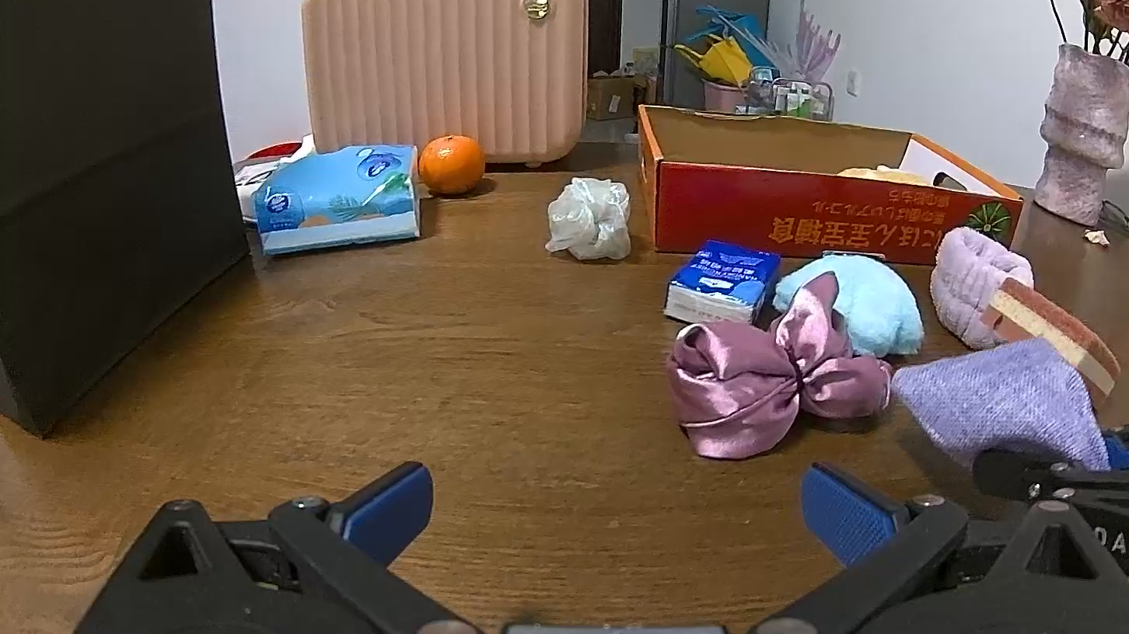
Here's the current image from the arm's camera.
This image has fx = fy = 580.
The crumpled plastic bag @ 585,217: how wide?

5.7 cm

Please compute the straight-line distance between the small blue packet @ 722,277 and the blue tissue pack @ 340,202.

28.9 cm

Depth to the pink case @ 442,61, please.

52.5 cm

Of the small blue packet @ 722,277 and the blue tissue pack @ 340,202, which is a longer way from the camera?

The blue tissue pack

